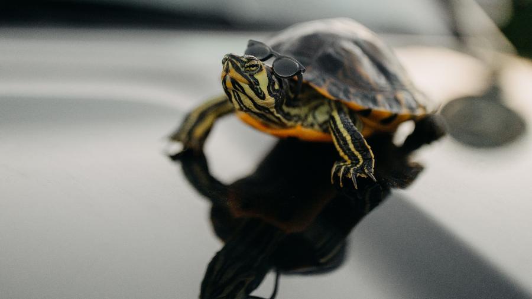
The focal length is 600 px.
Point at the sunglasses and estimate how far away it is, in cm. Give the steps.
Location: (278, 63)
Edges: (247, 41), (302, 80)
Apparent size = sqrt((302 - 247)^2 + (80 - 41)^2) = 67 px
Real size: about 4.5 cm
Depth = focal length * real size / apparent size = 600 * 4.5 / 67 = 40.3 cm
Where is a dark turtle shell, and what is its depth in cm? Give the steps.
Location: (352, 67)
Edges: (285, 29), (428, 110)
Apparent size = sqrt((428 - 285)^2 + (110 - 29)^2) = 164 px
Real size: about 12.9 cm
Depth = focal length * real size / apparent size = 600 * 12.9 / 164 = 47.2 cm
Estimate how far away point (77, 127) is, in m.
0.436
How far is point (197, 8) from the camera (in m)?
0.611
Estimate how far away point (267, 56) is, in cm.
42.8
